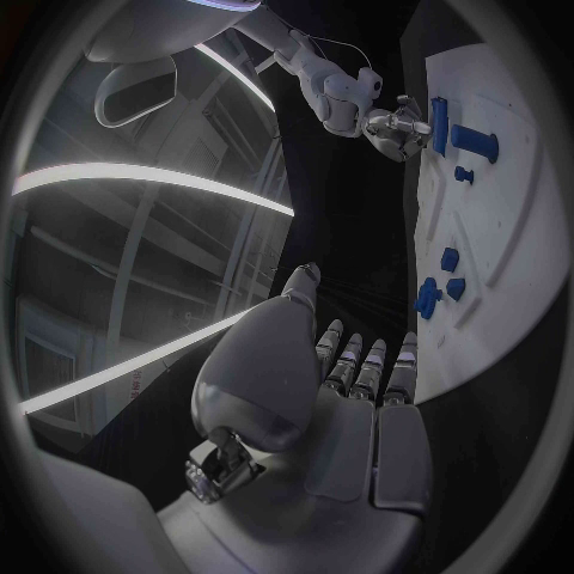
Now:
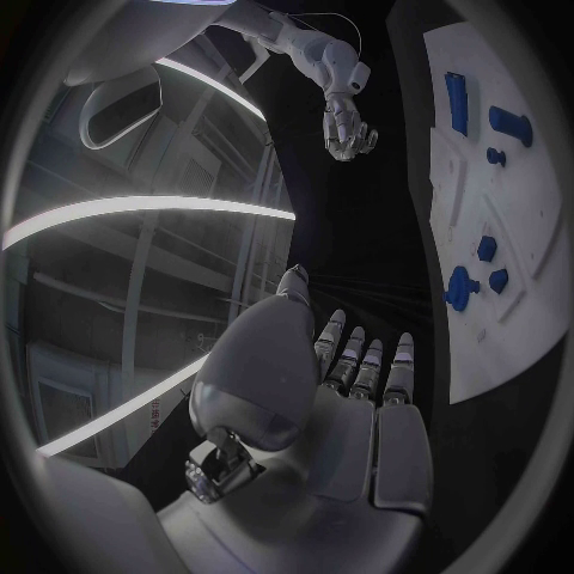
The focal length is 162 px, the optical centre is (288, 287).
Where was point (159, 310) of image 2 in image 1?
[150, 282]
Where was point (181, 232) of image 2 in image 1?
[180, 209]
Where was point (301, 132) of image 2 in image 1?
[309, 132]
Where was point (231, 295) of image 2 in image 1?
[222, 280]
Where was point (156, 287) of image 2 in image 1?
[149, 259]
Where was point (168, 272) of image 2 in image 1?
[162, 246]
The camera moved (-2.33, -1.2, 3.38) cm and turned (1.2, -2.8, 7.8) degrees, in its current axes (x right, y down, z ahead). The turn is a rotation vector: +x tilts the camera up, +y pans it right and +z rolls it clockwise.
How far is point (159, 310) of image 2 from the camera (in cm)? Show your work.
Match in image 1: (150, 282)
Lens distortion: too large to triangulate
Depth by eye ≈ 176.7 cm
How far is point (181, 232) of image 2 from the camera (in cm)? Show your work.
Match in image 1: (180, 209)
Lens distortion: too large to triangulate
Depth by eye ≈ 191.2 cm
